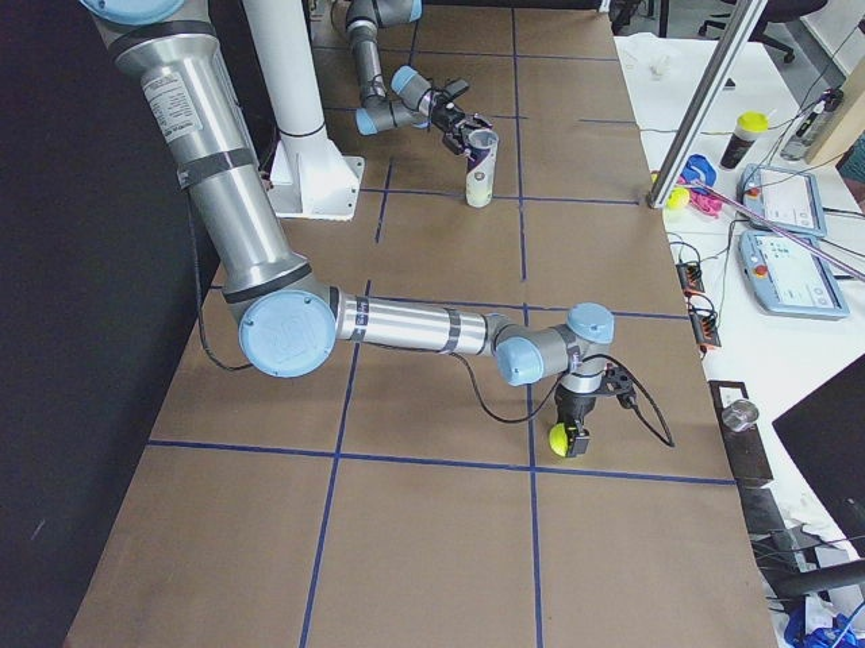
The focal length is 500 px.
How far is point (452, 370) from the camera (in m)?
1.134
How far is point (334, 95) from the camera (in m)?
1.769
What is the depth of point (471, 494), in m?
0.978
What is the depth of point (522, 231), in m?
1.390
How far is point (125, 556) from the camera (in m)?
0.914
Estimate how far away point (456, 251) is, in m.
1.347
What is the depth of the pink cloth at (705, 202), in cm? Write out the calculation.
Opposite edges: (689, 195), (721, 210)
Actual span ≈ 11.0 cm
Span in the image = √((721 − 689)² + (210 − 195)²) = 35 px
Distance from the camera = focal length × actual span ÷ span in the image = 500 × 11.0 ÷ 35 = 157.1 cm
